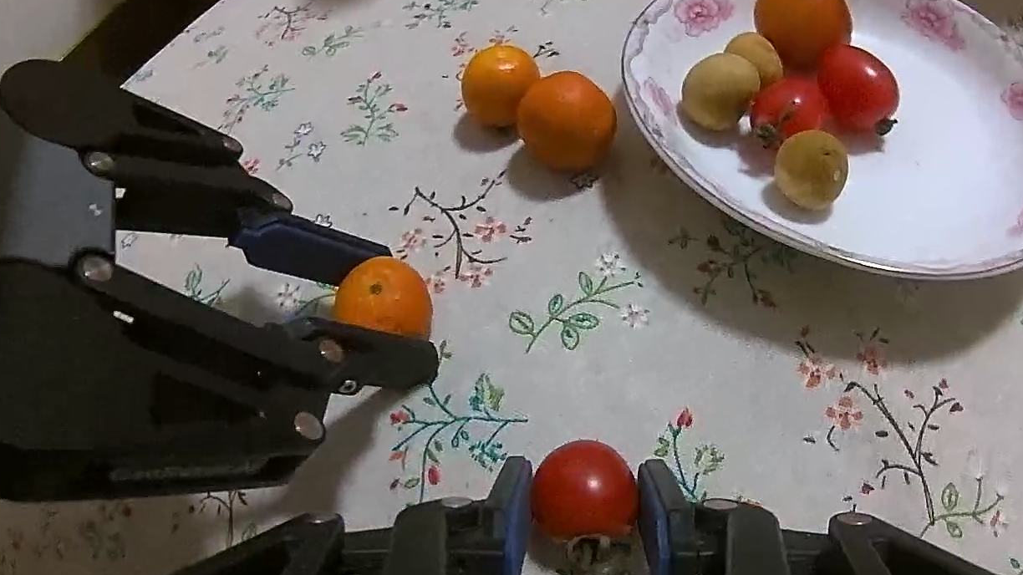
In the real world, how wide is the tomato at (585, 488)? 2.5 centimeters
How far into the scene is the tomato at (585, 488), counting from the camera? 13.1 centimeters
